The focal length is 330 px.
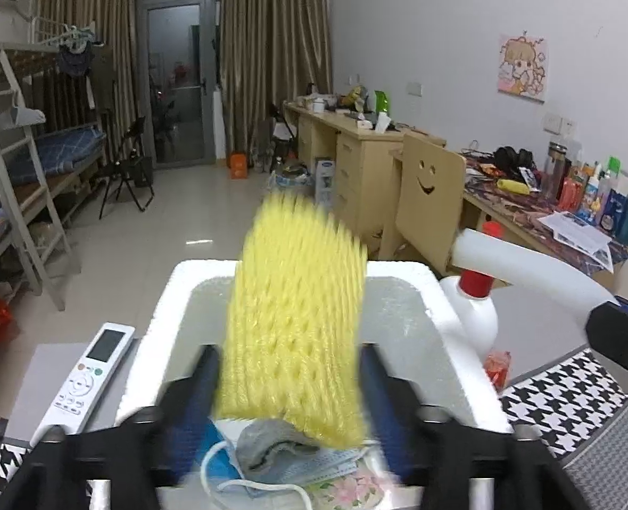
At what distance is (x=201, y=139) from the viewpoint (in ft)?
11.188

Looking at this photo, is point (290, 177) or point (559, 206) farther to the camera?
point (290, 177)

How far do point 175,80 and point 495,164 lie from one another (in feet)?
10.678

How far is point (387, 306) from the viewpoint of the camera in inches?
8.64

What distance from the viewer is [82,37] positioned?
1725 millimetres

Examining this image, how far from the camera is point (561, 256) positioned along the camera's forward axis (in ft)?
2.004

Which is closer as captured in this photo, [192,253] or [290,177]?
[192,253]

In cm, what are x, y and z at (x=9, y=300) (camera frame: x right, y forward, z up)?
(-164.5, 118.9, -23.3)

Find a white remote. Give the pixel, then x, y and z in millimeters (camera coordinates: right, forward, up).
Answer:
[88, 375], at (-236, 268, -126)

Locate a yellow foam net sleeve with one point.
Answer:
[293,322]

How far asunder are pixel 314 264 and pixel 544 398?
36.1cm

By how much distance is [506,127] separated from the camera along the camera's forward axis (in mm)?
1295

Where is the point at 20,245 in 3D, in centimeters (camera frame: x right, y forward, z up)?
(-157.4, 124.0, 7.1)

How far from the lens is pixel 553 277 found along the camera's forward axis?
0.099 m

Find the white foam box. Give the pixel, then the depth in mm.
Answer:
[158,354], 141 mm

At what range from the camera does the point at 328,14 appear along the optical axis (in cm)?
290.7

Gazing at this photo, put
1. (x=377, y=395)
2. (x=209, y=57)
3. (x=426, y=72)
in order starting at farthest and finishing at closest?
(x=209, y=57)
(x=426, y=72)
(x=377, y=395)

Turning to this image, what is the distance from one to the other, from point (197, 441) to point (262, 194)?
2.791 m

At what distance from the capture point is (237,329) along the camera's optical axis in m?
0.116

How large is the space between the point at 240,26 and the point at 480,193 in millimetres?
3090
